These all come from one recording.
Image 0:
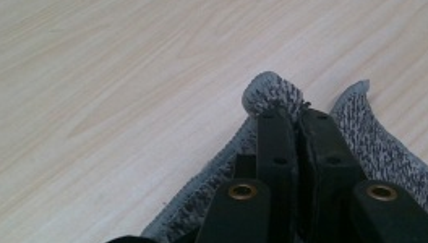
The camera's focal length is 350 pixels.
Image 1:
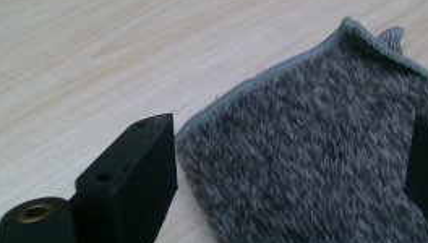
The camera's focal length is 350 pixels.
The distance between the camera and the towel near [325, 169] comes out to 15 cm.
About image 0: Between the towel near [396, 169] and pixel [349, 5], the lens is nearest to the towel near [396, 169].
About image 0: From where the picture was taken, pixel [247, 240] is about 6 cm away.
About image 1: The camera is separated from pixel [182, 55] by 19 cm.
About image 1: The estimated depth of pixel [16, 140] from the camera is 18 cm.
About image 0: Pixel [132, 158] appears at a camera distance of 19 cm.
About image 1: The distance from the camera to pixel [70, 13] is 21 cm.
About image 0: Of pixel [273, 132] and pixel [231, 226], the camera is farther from pixel [273, 132].
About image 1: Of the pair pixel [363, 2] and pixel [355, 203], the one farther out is pixel [363, 2].
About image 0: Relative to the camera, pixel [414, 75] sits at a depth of 18 cm.
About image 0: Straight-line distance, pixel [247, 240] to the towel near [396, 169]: 12 cm.
